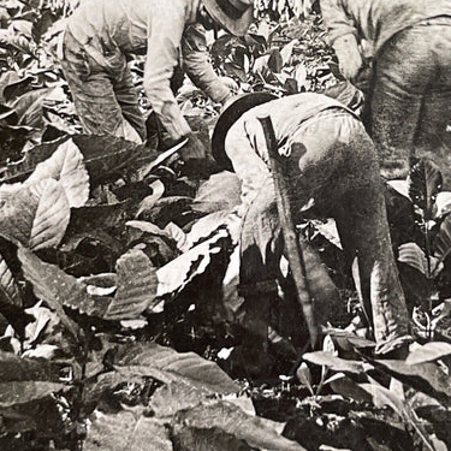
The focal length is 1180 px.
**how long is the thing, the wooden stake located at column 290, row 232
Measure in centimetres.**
It's 85.1 centimetres long.

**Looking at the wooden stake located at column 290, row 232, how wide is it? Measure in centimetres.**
Roughly 4.4 centimetres.

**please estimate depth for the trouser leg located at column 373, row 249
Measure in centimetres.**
Estimated at 448.9 centimetres.

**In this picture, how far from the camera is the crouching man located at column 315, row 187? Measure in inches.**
It's 170.0 inches away.

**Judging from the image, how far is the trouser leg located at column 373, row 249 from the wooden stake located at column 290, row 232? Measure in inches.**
16.6 inches

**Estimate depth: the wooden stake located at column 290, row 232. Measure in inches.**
The wooden stake located at column 290, row 232 sits about 166.4 inches away.

